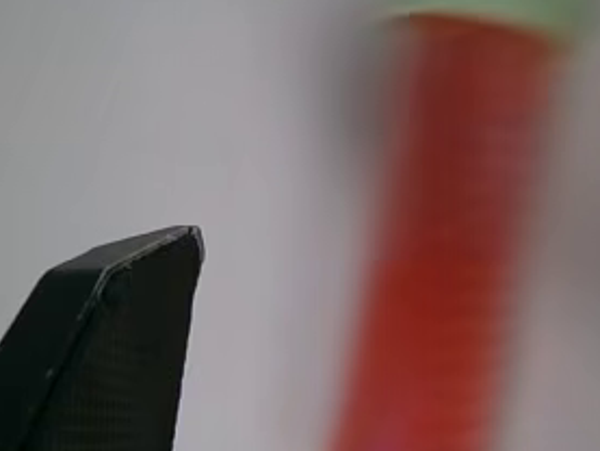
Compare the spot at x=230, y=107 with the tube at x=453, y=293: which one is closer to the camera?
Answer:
the tube at x=453, y=293
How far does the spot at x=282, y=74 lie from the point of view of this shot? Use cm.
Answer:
15.9 centimeters
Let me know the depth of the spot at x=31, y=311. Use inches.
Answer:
3.0 inches
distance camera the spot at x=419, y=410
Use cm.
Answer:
13.8 centimeters
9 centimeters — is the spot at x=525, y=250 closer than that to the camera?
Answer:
no
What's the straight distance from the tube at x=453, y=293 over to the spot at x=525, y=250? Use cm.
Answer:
1.6 centimeters
